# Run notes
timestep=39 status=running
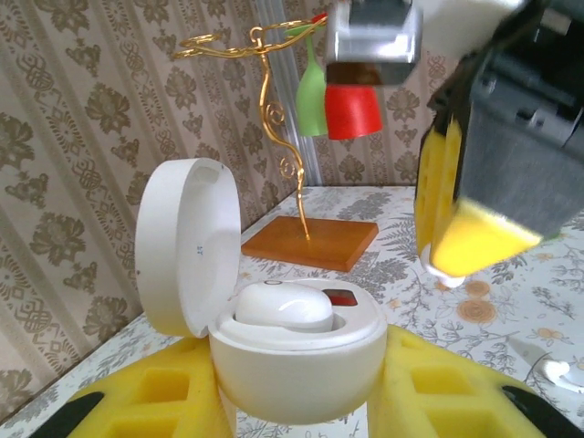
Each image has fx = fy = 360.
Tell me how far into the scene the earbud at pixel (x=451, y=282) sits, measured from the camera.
162 mm
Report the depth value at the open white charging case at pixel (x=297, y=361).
61 mm
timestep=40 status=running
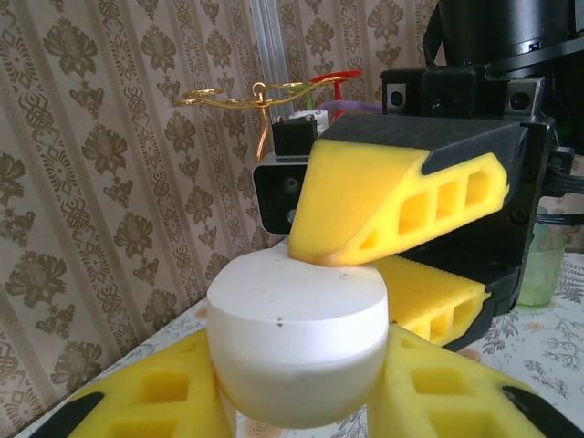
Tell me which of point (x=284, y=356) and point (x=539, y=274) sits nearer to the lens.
point (x=284, y=356)
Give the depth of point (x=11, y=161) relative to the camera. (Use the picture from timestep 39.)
423 mm
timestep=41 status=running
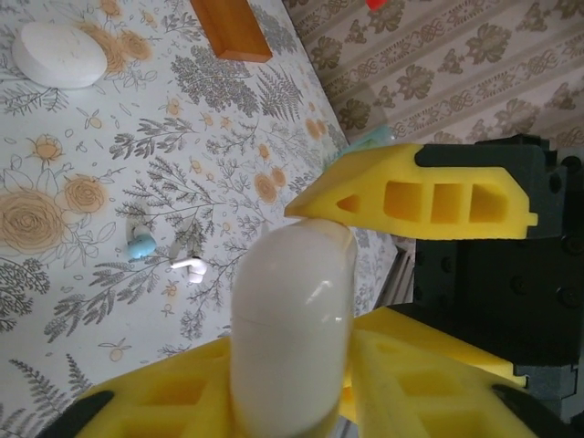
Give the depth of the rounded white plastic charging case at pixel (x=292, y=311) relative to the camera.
57 mm
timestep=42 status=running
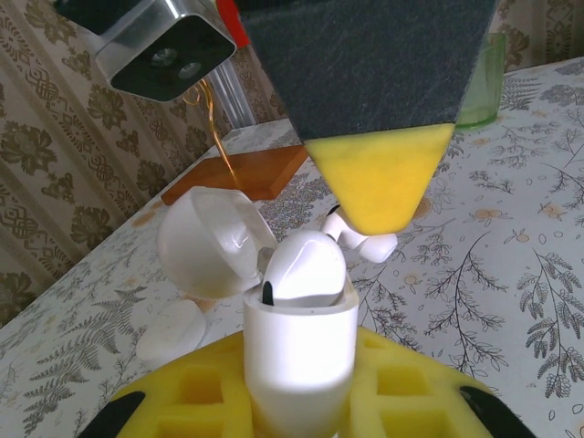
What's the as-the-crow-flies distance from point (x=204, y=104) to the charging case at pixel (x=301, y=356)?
783 mm
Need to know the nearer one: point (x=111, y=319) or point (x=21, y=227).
point (x=111, y=319)
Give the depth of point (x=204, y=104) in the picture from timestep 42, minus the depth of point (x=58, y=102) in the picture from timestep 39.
304 mm
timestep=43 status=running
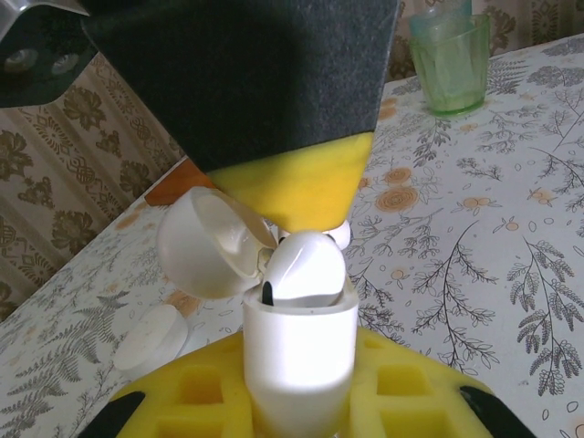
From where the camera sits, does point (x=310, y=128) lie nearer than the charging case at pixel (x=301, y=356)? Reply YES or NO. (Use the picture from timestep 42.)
NO
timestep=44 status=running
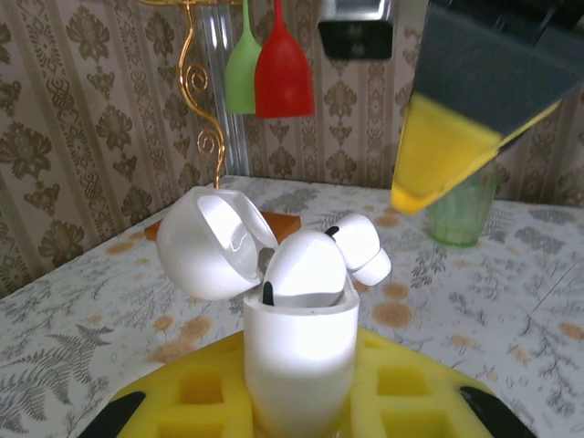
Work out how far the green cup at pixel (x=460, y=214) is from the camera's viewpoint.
446 mm
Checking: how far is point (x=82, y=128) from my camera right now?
523 mm
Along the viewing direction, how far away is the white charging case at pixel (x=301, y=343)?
56 mm
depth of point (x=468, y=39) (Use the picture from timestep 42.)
73 mm
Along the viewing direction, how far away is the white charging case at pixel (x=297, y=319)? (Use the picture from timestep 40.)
64 mm
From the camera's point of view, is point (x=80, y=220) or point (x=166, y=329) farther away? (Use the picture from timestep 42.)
point (x=80, y=220)
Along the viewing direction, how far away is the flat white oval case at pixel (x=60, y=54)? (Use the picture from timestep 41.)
248 mm
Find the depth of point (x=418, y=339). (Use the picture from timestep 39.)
80 mm
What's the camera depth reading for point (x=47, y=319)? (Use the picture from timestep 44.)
393 mm
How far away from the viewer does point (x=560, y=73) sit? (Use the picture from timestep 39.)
123 mm
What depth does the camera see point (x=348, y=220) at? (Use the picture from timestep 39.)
671 mm
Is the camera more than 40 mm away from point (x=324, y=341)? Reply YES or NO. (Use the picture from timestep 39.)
YES
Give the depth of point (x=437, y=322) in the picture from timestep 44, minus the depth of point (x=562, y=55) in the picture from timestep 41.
-239 mm
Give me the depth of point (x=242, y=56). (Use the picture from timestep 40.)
748 mm
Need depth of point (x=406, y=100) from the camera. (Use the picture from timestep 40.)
144 mm
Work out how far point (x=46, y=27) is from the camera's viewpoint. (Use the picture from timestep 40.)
449 mm
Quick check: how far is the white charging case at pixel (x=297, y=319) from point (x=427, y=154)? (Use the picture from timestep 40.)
48 mm
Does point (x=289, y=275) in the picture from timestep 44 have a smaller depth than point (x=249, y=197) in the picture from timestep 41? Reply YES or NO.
YES
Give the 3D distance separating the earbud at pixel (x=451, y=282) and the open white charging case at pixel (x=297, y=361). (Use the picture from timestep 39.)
124 mm
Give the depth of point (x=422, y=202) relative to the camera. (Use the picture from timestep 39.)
178 mm
